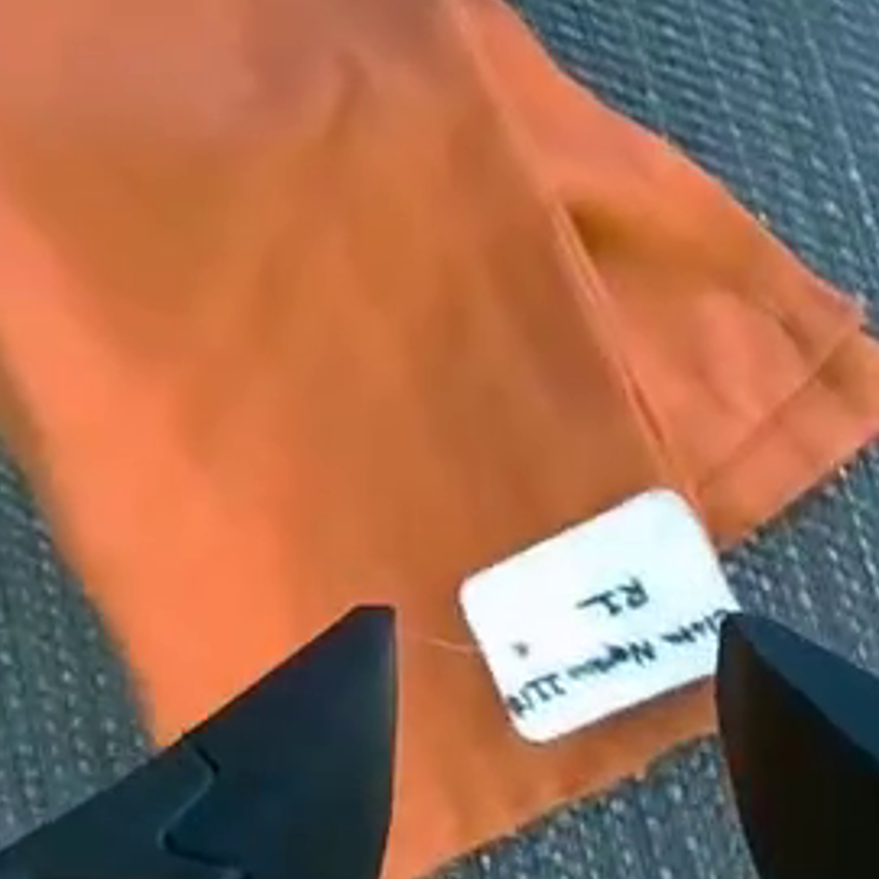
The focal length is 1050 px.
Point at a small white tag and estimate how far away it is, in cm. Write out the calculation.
Position in the image: (591, 660)
Endpoints: (490, 669), (718, 565)
Apparent size = sqrt((718 - 490)^2 + (669 - 565)^2) = 251 px
Physical size ≈ 5.2 cm
Depth = focal length * physical size / apparent size = 1050 * 5.2 / 251 = 21.8 cm
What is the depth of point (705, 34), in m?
0.242
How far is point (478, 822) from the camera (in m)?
0.224
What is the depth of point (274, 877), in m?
0.063
